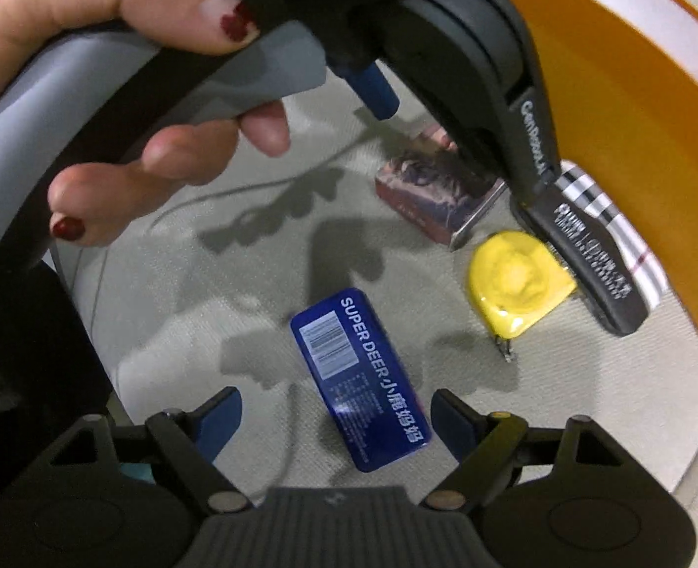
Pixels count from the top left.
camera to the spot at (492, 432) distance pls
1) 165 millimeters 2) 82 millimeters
2
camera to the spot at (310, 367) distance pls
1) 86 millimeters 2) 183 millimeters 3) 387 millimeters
2
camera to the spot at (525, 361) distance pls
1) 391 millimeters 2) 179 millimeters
2
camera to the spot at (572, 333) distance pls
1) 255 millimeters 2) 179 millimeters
2
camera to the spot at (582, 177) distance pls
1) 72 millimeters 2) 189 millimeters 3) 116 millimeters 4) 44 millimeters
2
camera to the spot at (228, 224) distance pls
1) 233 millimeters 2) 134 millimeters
1
